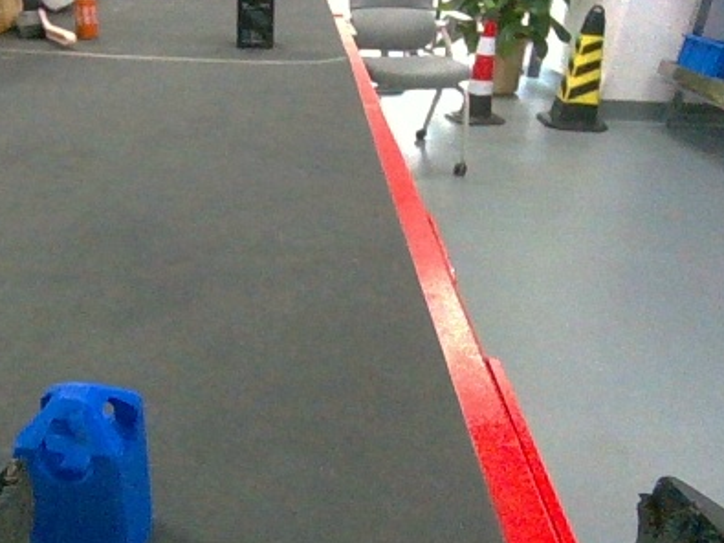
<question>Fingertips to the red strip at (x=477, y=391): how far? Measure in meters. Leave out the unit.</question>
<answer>0.414</answer>
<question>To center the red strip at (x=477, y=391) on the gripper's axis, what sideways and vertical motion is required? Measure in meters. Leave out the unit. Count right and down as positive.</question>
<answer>0.125, 0.223</answer>
